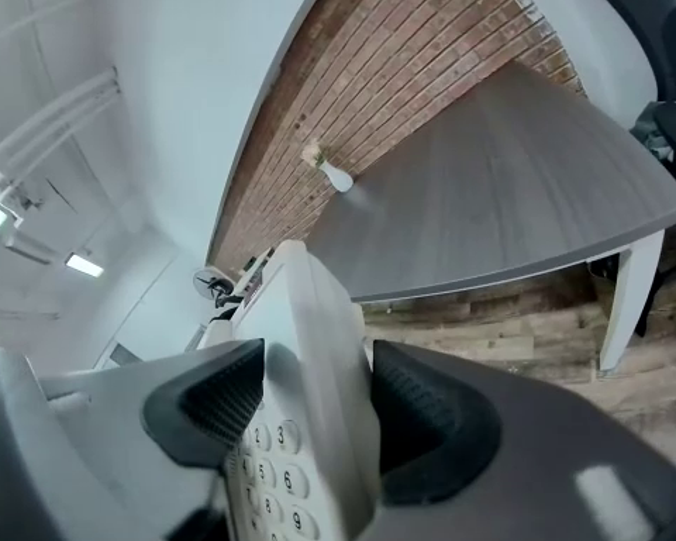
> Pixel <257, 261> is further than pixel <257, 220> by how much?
0.53 meters
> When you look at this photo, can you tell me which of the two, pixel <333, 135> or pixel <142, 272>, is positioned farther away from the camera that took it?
Pixel <142, 272>
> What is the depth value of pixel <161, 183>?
1.88 meters
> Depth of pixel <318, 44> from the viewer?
0.60 meters
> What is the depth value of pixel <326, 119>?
0.92 meters
